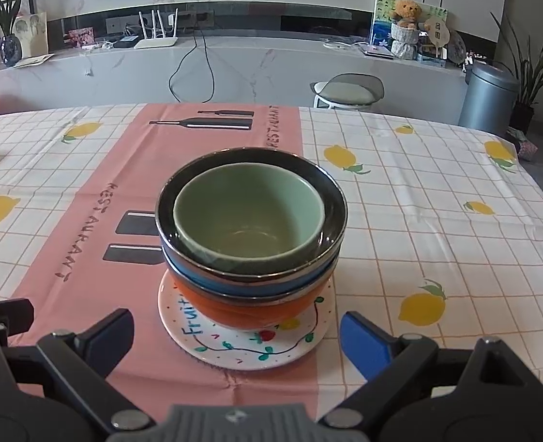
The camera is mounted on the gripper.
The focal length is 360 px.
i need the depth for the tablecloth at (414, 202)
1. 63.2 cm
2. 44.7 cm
2. 44.7 cm
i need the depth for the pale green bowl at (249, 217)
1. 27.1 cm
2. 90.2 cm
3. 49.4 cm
1. 27.1 cm
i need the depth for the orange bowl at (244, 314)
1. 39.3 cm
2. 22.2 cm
2. 22.2 cm
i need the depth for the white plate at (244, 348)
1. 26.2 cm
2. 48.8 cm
1. 26.2 cm
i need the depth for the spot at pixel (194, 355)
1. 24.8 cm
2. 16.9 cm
1. 24.8 cm
